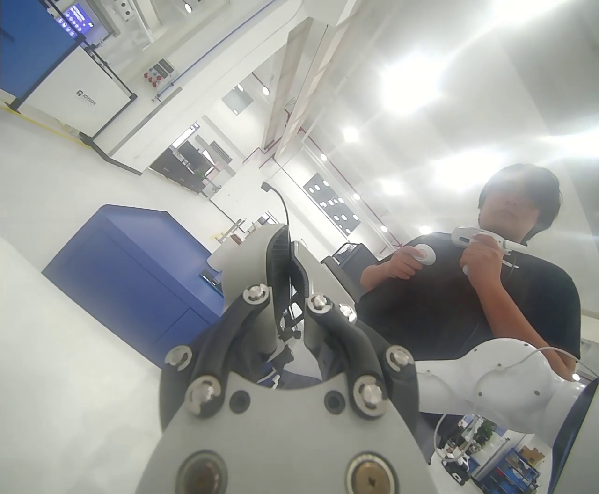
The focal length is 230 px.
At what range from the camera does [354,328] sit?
8.1 cm

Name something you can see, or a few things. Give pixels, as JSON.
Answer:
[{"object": "thin black plastic zip tie", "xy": [286, 211]}]

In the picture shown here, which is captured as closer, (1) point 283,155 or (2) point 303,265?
(2) point 303,265

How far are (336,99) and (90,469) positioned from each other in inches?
272.91

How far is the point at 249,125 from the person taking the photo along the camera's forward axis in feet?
21.962

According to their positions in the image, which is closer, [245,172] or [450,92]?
[450,92]

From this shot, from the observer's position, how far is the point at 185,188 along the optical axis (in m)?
6.383

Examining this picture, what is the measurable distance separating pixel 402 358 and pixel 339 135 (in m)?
7.237

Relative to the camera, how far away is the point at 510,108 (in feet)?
11.364

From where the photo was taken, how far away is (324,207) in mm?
7575

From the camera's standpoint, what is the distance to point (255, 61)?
4.233 meters

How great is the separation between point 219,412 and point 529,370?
16.65 inches

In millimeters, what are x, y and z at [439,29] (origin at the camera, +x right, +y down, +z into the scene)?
(2487, -3641, 3378)

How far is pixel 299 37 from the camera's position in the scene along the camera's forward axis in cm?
484.4

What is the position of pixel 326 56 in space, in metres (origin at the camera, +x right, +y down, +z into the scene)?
(0.805, -4.287, 4.859)

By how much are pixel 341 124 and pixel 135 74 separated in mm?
4785

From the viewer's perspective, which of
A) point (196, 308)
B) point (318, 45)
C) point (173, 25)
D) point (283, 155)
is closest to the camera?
point (196, 308)

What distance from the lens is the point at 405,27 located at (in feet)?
12.103
